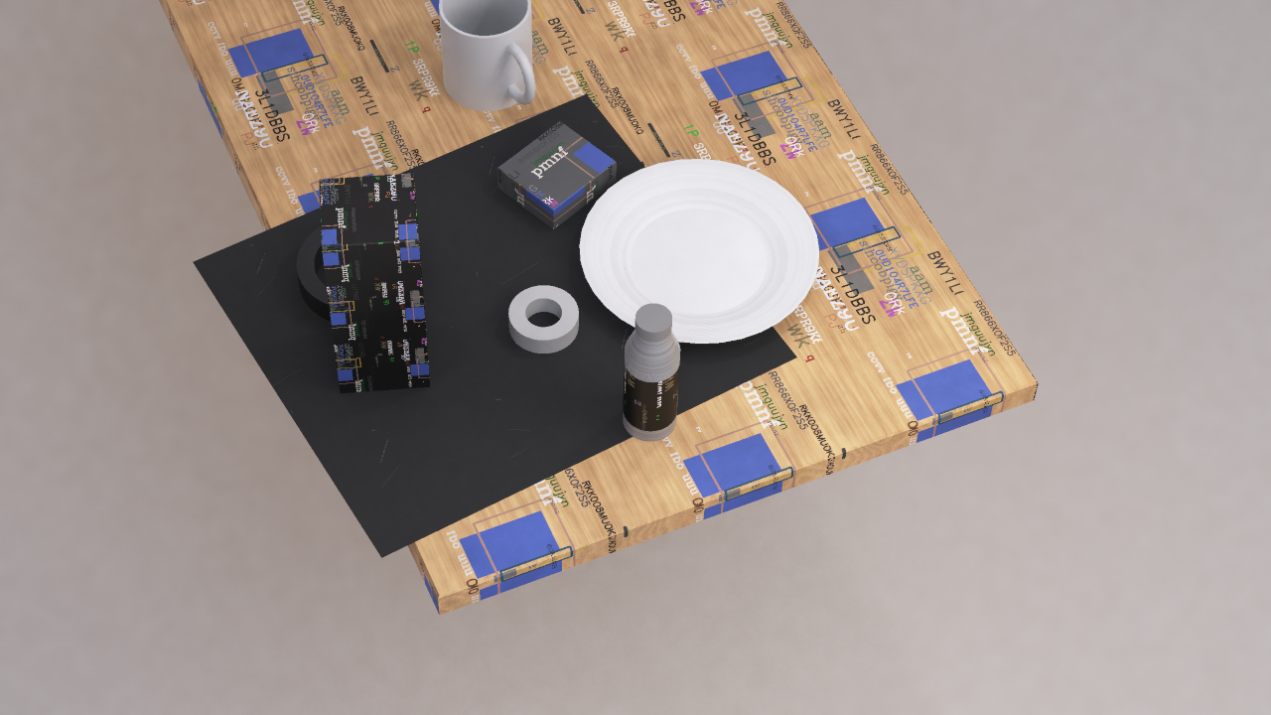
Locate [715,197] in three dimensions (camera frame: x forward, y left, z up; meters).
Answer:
(2.256, -0.073, 0.146)

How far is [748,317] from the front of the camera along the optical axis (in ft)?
7.11

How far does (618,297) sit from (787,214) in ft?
0.59

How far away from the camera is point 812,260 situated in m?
2.20

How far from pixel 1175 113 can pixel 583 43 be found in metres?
1.10

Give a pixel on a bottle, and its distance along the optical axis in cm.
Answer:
(651,375), 202.7 cm

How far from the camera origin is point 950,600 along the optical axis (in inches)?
108.18

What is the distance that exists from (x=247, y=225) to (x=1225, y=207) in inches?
47.85

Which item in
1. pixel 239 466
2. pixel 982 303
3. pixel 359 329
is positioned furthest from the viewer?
pixel 239 466

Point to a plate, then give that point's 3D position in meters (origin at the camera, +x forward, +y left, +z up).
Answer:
[700,248], at (2.225, -0.058, 0.097)

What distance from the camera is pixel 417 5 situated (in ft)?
7.91

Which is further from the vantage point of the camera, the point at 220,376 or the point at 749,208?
the point at 220,376

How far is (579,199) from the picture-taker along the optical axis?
2242 millimetres

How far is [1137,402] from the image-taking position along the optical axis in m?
2.92

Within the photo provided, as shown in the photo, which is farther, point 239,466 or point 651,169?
point 239,466

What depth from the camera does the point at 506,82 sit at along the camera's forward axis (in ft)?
7.56

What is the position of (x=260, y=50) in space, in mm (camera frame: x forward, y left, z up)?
(2370, 357, 293)

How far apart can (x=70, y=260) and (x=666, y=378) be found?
121.9 cm

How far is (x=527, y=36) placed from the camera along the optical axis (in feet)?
7.50
